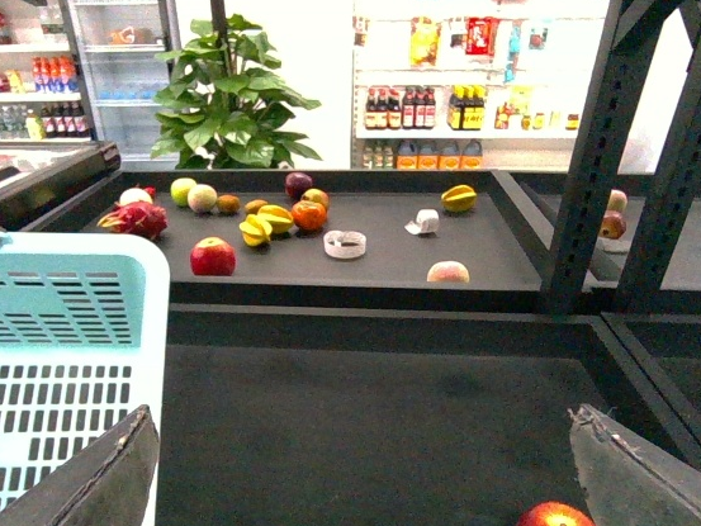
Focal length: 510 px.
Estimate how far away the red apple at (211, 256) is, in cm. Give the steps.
True size ~ 9.1 cm
Edge pixels: (190, 256), (235, 256)
Size in pixels = 235 - 190 = 45 px
Distance from the camera = focal length * true size / size in pixels = 510 * 9.1 / 45 = 103.1 cm
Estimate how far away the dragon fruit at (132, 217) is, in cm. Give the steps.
True size ~ 13.0 cm
Edge pixels: (110, 213), (166, 224)
Size in pixels = sqrt((166 - 110)**2 + (224 - 213)**2) = 57 px
Distance from the camera = focal length * true size / size in pixels = 510 * 13.0 / 57 = 116.3 cm
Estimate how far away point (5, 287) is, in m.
0.381
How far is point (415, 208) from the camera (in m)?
1.362
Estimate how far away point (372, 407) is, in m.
0.718
